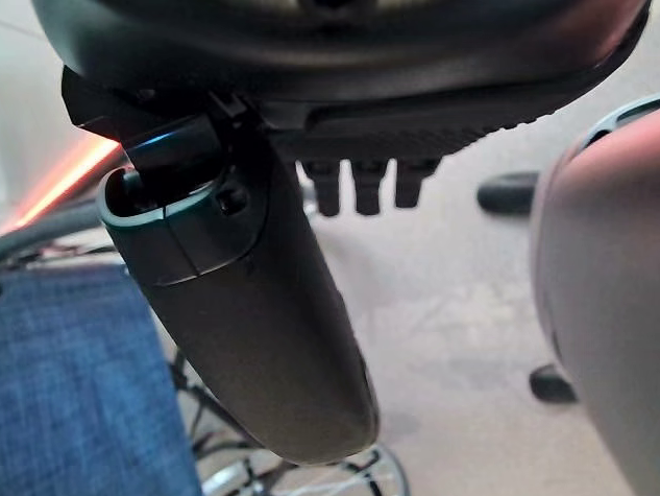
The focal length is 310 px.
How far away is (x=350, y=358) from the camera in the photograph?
0.079 m

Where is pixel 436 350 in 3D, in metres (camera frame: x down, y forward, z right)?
(0.197, 0.599, 0.204)

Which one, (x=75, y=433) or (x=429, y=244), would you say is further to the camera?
(x=429, y=244)

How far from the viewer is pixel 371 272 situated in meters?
0.653

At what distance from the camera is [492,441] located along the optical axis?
0.560 metres

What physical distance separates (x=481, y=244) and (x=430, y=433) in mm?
382

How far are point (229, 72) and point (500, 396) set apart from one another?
2.168ft

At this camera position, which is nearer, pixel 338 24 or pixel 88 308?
pixel 338 24

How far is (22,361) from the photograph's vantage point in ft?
1.065

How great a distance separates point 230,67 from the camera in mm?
46

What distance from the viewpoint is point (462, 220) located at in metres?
0.565

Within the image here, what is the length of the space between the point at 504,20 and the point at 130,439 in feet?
1.718

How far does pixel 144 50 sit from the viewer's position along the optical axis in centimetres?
4.2

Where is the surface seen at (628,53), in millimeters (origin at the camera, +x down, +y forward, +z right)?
(-37, 60, 57)

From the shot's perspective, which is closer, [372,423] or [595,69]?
[595,69]

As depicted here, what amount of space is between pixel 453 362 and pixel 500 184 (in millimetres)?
331

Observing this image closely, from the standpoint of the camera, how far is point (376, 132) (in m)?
0.066
